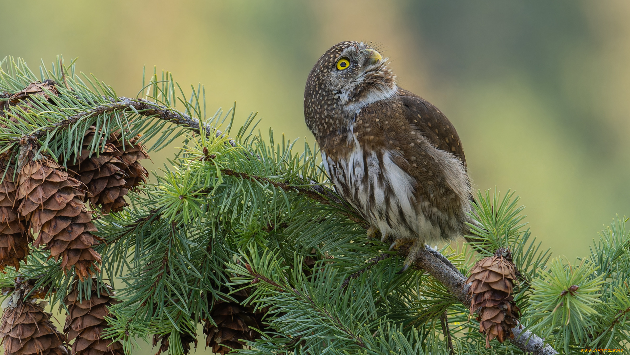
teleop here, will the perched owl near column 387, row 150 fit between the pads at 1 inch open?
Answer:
no
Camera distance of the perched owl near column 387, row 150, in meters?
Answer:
0.449 meters.
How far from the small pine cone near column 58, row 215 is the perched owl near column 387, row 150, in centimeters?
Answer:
It's about 21.2 centimeters.
